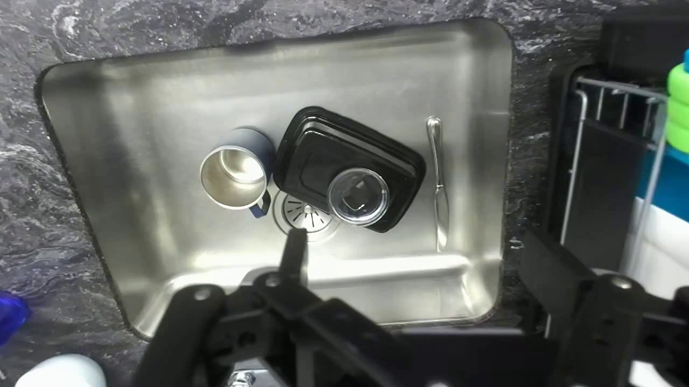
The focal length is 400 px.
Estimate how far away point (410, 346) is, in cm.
8.1
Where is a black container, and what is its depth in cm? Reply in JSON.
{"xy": [344, 156], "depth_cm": 55.5}
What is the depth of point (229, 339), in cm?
11.0
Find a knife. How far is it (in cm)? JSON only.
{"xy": [438, 183], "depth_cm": 61.9}
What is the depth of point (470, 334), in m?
0.097
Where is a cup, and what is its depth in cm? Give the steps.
Location: (259, 144)
Opposite edges: (233, 209), (241, 127)
Size in pixels = √((241 − 233)² + (209 − 127)²) = 82 px
True size ≈ 11.9 cm
Depth = focal length × true size ÷ size in pixels = 400 × 11.9 ÷ 82 = 58.0 cm
